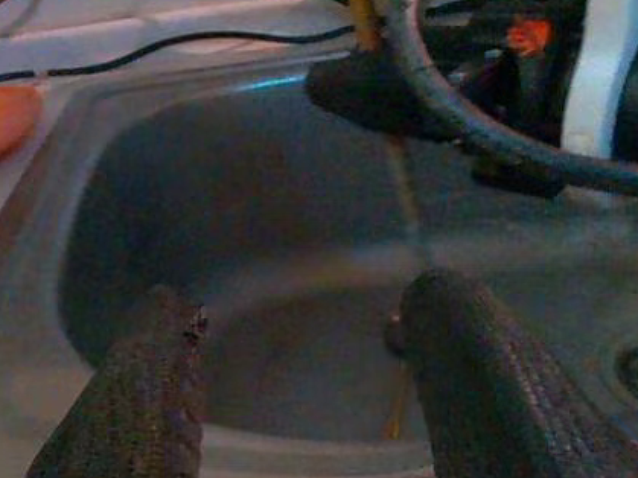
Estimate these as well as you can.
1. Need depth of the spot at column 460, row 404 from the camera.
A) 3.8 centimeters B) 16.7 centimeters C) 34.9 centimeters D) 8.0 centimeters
D
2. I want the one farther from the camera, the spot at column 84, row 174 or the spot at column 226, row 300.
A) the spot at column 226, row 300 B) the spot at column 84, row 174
A
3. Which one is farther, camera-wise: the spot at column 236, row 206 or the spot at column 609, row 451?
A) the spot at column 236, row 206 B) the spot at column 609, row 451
A
